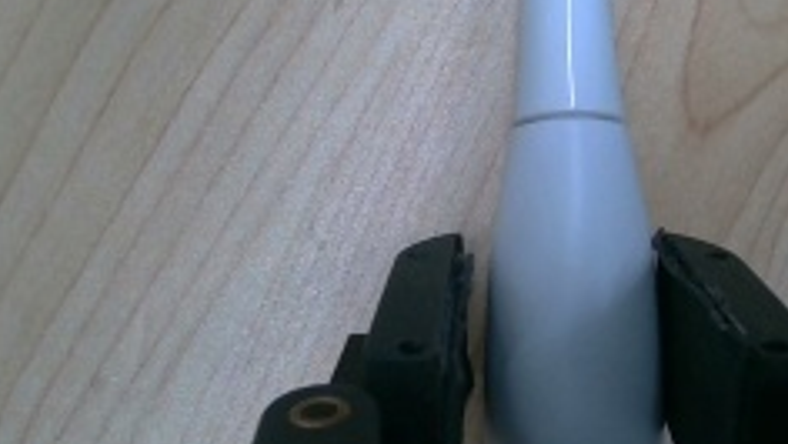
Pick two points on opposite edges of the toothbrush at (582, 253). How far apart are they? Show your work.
Physical size ~ 2.0 cm
Endpoints: (492, 253), (652, 253)
Size in the image = 652 - 492 = 160 px
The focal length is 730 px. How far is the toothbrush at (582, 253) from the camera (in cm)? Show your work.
Depth = focal length * physical size / size in the image = 730 * 2.0 / 160 = 9.1 cm
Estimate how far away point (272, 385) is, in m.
0.111
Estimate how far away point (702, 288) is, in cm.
8.1
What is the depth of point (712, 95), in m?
0.114
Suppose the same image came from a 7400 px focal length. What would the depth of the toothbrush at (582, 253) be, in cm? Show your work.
Depth = focal length * physical size / size in the image = 7400 * 2.0 / 160 = 92.5 cm
